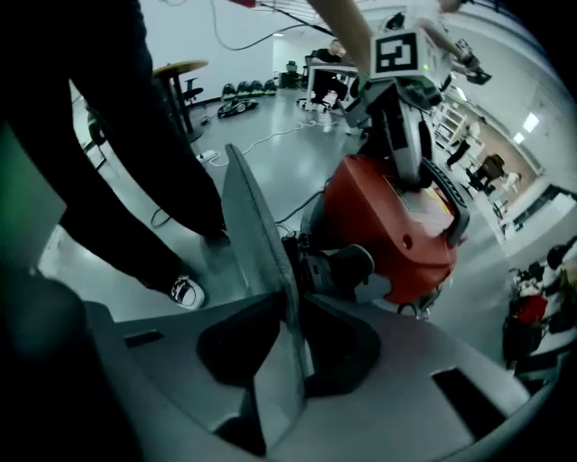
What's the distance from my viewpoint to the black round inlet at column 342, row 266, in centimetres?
11.4 cm
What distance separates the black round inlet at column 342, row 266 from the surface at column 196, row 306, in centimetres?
55.5 cm
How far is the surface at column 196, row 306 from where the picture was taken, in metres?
0.410 m
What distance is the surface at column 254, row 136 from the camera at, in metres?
1.132 m
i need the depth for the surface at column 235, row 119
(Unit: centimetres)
146.3 cm
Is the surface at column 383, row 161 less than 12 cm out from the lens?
No
